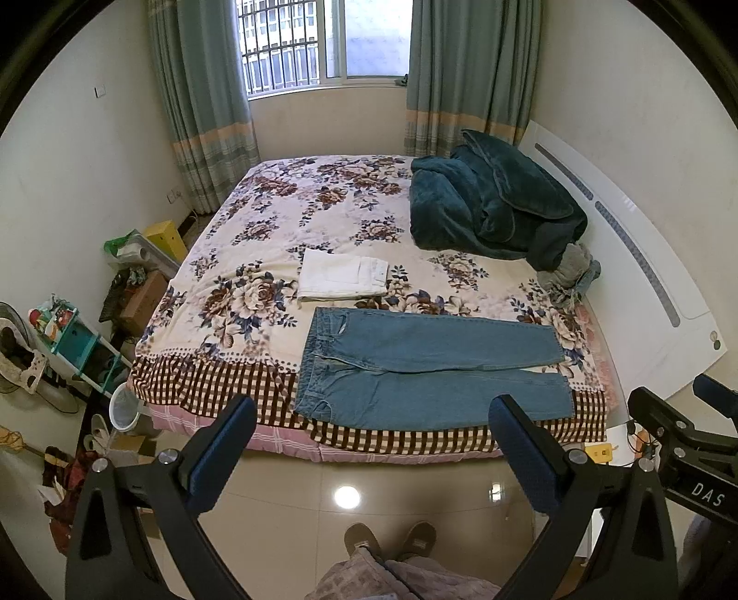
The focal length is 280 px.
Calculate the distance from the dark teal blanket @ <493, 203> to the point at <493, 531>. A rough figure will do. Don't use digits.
one hundred thirty-four centimetres
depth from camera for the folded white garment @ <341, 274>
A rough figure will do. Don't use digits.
one hundred centimetres
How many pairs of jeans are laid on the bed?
One pair.
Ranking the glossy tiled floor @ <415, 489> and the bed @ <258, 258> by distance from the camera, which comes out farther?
the bed
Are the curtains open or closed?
The curtains are open.
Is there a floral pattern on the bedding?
Yes, the bedding has a floral pattern.
